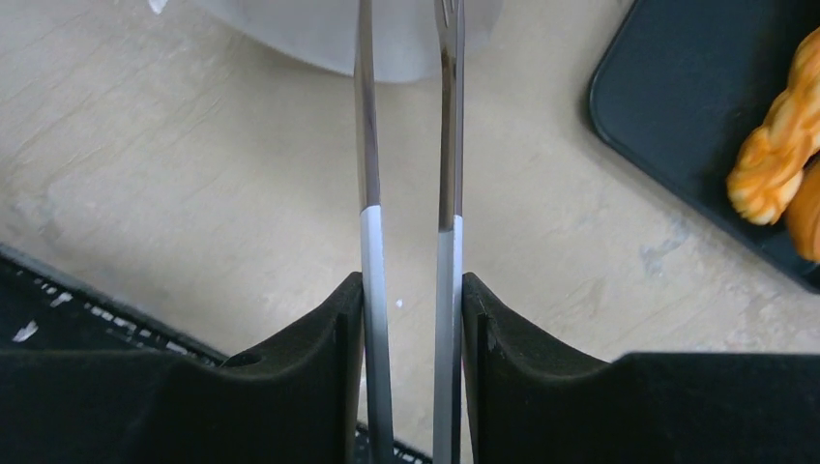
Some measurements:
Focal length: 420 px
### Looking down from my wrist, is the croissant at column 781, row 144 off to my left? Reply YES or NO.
NO

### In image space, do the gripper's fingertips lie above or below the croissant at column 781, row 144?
below

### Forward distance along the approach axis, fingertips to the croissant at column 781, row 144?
around 0.194 m

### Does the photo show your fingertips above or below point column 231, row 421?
above

